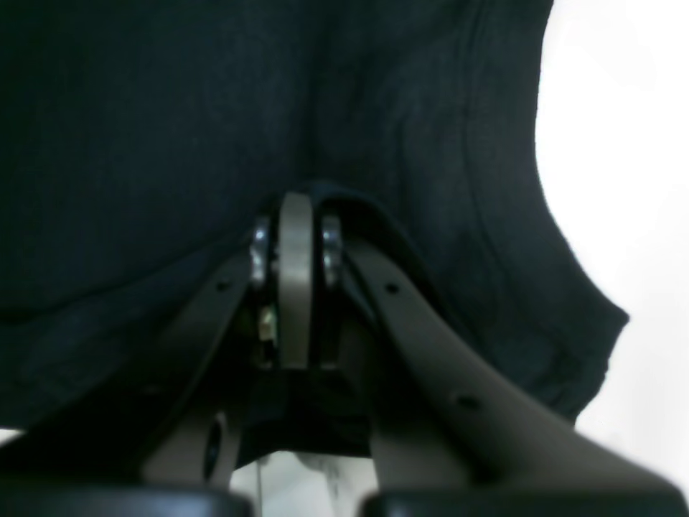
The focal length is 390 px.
Need the farther of the point at (x=611, y=248) and the point at (x=196, y=375) from the camera. Reply in plain English. Between the point at (x=611, y=248) and the point at (x=196, y=375), the one lying at greater depth is the point at (x=611, y=248).
Give an estimate of the distance between the point at (x=611, y=248) and the point at (x=196, y=375). Reply in plain English. The real-world distance between the point at (x=611, y=248) and the point at (x=196, y=375) is approximately 16.3 centimetres.
From this vantage point, how far off is the point at (x=53, y=90)? Reply in plain English. Seen from the camera, the point at (x=53, y=90) lies at a depth of 17.0 centimetres.
Depth reading at the point at (x=54, y=187)? Reply in plain English. The estimated depth of the point at (x=54, y=187) from the camera is 17.3 centimetres.
Need depth of the point at (x=488, y=332) from the camera. Reply in plain English. The camera sees the point at (x=488, y=332) at a depth of 16.5 centimetres.
What distance separates the point at (x=143, y=185) from the camera? Reply in plain English. The point at (x=143, y=185) is at a depth of 16.8 centimetres.
